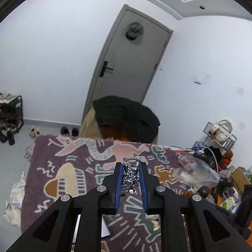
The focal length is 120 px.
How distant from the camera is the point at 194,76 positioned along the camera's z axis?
1079mm

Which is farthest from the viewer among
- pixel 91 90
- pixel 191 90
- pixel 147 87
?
pixel 147 87

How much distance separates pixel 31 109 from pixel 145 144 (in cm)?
171.0

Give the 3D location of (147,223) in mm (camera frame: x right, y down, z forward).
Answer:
(68, 309, 281)

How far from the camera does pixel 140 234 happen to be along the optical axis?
0.794ft

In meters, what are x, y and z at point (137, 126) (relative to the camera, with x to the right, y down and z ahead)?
(0.074, 0.003, 0.779)

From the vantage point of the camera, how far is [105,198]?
0.216ft

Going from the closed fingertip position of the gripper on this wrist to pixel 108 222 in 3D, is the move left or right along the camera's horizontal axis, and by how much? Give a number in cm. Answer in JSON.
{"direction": "left", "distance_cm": 5.7}

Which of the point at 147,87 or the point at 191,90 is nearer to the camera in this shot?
the point at 191,90

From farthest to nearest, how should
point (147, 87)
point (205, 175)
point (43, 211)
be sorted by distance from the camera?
point (147, 87) > point (205, 175) > point (43, 211)

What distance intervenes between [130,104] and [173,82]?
2.932ft

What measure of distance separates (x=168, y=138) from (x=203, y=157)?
2.550ft

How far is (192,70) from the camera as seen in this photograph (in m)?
1.10

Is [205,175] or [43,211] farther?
[205,175]

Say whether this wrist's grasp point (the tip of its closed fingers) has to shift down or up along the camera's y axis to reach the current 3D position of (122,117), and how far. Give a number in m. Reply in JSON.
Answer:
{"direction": "up", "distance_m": 0.097}

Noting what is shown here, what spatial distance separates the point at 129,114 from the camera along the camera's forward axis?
78.0 centimetres

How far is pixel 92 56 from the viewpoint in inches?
52.40

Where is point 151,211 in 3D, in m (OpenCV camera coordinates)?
(0.015, 0.052, 0.058)

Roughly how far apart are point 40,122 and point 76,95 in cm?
70.6

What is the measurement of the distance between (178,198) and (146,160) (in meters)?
0.54

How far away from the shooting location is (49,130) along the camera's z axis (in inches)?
61.56

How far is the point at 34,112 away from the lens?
1.40 m

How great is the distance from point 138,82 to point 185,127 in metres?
1.02

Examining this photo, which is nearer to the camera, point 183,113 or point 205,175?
point 205,175

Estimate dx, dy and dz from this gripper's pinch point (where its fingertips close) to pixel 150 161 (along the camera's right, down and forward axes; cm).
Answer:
(12.0, 13.6, 45.4)

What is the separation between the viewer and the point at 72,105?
62.86 inches

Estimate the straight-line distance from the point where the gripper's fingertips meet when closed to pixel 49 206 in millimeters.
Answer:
303
